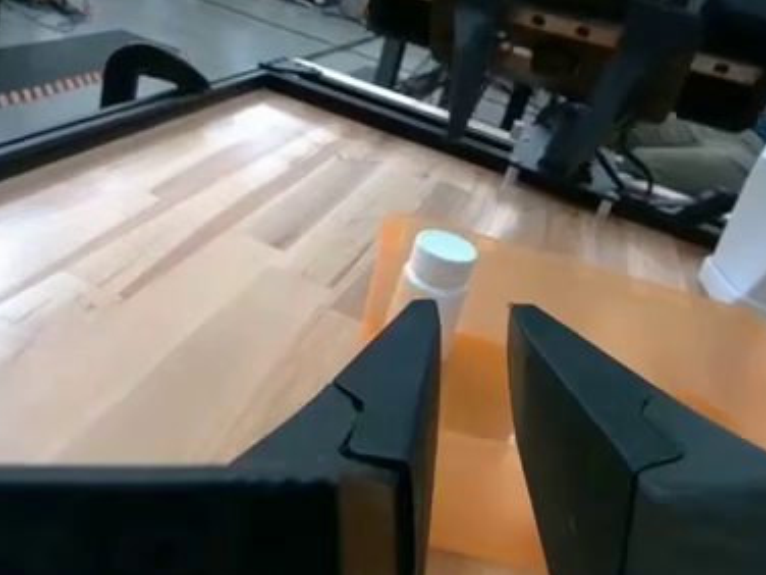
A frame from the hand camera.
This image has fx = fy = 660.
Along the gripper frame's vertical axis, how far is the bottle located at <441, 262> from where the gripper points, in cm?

Down by 8.6 cm.

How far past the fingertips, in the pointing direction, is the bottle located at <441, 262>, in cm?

23.4 cm.

